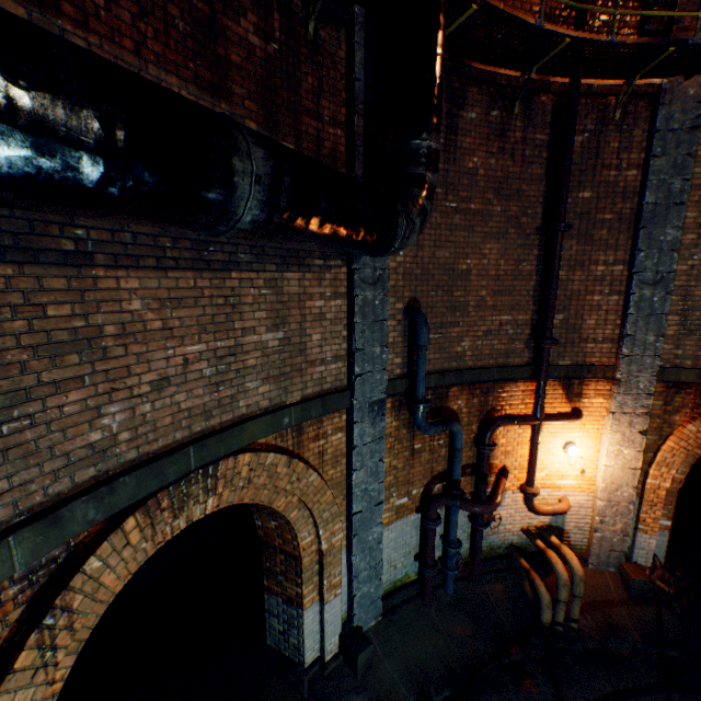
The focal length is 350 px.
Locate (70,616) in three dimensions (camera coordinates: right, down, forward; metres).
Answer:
(-2.07, 1.96, 2.59)

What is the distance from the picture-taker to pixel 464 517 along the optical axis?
23.7 ft

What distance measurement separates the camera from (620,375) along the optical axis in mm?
6734

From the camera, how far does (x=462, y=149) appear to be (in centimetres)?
572

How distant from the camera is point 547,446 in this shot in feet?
23.8

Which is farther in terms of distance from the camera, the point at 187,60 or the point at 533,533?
the point at 533,533

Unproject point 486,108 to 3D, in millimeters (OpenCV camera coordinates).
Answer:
(2233, -3954, 5738)

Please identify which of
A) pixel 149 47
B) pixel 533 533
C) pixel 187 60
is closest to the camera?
pixel 149 47

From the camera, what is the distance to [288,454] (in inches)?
188

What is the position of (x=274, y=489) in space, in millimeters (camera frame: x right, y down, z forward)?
(-1011, 1841, 4656)

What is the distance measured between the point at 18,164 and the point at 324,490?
192 inches

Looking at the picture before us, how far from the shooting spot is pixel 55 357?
8.17 feet

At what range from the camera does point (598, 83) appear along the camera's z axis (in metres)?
5.87

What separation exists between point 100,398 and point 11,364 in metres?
0.64

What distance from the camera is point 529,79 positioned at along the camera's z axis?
550 centimetres

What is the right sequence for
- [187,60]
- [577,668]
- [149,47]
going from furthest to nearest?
[577,668] > [187,60] > [149,47]

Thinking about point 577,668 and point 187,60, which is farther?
point 577,668

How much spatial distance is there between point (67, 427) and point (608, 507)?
361 inches

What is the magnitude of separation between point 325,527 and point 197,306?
149 inches

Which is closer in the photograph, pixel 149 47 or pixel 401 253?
pixel 149 47

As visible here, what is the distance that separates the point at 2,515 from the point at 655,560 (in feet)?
35.0

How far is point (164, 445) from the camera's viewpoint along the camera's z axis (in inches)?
131

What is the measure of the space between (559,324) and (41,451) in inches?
301
